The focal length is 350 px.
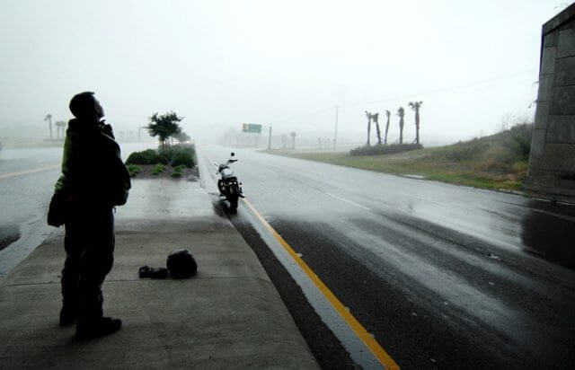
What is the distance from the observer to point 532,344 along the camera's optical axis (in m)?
3.31

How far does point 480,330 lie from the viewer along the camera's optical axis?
3.54 m

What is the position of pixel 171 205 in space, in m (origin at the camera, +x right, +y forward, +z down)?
(-3.09, 9.38, 0.54)

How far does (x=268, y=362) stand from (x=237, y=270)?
6.71 ft

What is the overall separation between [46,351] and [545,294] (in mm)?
5400

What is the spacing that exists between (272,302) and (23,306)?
2498mm

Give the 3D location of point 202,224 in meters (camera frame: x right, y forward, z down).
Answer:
(-1.78, 7.42, 0.82)

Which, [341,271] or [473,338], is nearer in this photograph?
[473,338]

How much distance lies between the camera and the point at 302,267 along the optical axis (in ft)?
17.3

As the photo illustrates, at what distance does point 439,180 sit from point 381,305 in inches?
659

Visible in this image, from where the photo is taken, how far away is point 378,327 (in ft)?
11.7

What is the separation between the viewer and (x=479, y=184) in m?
17.2

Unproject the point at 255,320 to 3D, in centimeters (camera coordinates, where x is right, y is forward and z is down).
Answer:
(-31, 340, 130)

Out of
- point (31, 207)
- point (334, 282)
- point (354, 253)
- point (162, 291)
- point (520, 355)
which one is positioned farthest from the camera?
point (31, 207)

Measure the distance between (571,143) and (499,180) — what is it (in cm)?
513

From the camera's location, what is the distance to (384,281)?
474 centimetres

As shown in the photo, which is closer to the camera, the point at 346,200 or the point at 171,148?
the point at 346,200

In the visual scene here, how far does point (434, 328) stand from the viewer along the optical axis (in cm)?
358

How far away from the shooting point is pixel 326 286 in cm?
455

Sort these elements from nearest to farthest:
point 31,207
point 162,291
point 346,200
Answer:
point 162,291
point 31,207
point 346,200

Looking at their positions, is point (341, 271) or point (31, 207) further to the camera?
point (31, 207)

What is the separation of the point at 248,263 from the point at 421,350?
2.63m

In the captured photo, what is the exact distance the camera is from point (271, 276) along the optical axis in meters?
4.89
